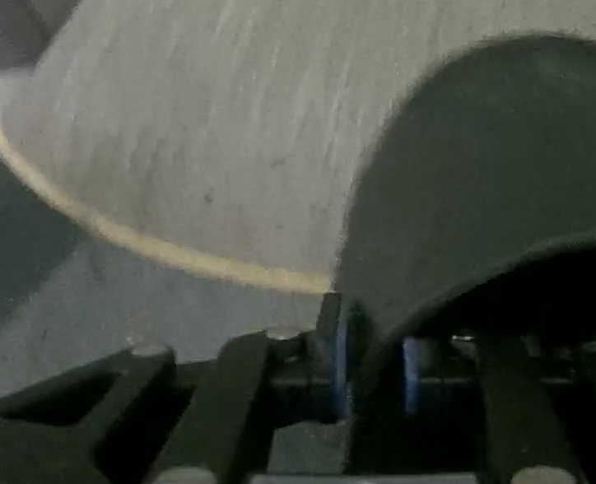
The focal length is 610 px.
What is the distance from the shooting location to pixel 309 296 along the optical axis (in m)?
0.227

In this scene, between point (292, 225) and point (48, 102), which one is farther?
point (48, 102)

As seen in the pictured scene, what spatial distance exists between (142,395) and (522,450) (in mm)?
49

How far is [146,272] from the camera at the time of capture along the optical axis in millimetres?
252

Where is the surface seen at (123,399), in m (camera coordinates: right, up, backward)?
(-0.023, -0.021, -0.078)

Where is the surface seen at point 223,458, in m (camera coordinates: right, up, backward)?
(-0.009, -0.025, -0.066)

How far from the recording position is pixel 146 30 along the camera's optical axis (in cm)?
32.5

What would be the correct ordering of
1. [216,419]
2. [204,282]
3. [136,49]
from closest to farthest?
[216,419] < [204,282] < [136,49]

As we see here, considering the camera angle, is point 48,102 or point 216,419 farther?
point 48,102

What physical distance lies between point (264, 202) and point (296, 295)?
0.045m

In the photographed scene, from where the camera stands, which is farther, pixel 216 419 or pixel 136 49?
pixel 136 49

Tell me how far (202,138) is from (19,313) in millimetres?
119

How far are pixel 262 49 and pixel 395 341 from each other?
22.1cm

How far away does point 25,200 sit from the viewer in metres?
0.292

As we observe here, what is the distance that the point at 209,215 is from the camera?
10.08 inches

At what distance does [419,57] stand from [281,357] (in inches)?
7.95

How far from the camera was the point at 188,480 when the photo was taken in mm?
62

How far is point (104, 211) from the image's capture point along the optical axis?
0.897 feet

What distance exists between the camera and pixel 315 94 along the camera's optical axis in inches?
10.61

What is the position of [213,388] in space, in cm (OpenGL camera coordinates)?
(-1.2, -2.0, -8.3)

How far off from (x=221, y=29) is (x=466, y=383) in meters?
0.266

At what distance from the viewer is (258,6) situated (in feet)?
1.013

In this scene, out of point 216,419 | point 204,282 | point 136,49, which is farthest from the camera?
point 136,49
